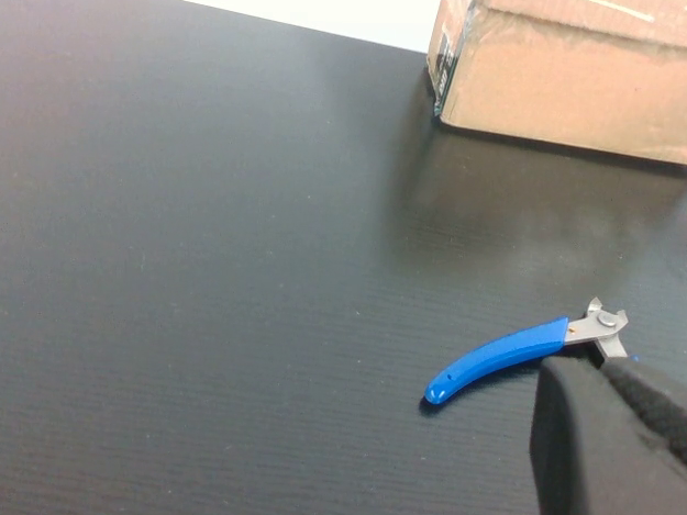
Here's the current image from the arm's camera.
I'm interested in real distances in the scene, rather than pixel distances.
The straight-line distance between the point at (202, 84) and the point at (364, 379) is 24.5 cm.
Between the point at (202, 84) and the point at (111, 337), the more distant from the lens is the point at (202, 84).
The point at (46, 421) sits 22.5 cm from the camera.
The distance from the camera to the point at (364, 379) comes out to 26.5 cm.
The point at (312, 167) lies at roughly 37.5 cm from the camera.
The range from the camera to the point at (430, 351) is 28.3 cm.
